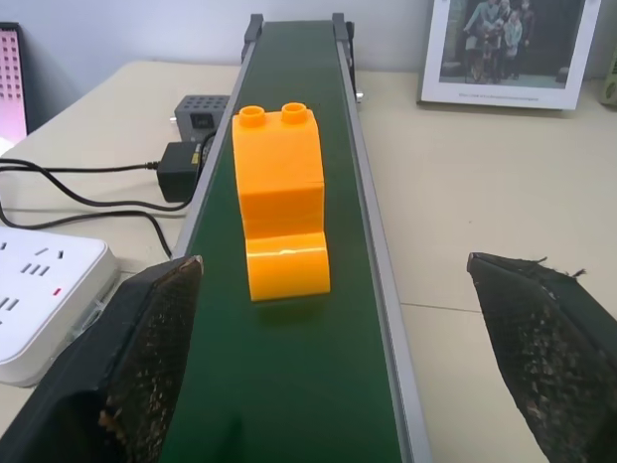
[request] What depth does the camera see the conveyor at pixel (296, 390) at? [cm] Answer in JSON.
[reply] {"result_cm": 12.9}
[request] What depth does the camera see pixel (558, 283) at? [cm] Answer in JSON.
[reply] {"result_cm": 7.3}
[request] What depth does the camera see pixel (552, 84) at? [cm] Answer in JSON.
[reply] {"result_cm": 43.7}
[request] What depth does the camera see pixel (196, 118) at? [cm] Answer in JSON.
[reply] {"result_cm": 38.4}
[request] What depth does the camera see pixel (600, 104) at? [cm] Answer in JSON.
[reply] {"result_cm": 46.5}
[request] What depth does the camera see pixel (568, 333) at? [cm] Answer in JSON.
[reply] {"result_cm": 6.5}
